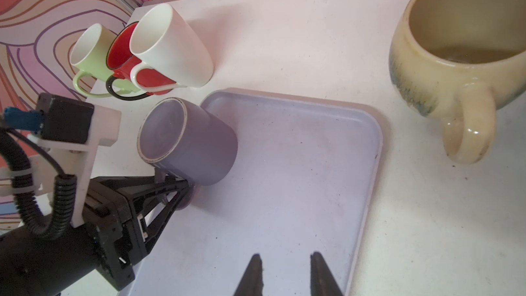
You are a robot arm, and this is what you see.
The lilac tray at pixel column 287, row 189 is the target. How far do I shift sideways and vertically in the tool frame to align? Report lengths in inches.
0.3 inches to the right, then 2.9 inches down
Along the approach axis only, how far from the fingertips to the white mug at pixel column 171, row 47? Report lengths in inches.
Around 10.2 inches
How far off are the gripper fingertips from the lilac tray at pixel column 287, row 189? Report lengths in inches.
Around 6.2 inches
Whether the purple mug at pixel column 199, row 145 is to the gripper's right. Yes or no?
No
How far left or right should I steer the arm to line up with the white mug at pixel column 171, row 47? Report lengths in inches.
5.7 inches to the left
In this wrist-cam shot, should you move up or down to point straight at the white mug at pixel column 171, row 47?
Up
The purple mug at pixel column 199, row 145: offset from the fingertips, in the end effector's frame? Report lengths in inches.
3.6 inches to the left, then 1.1 inches down, then 6.2 inches forward
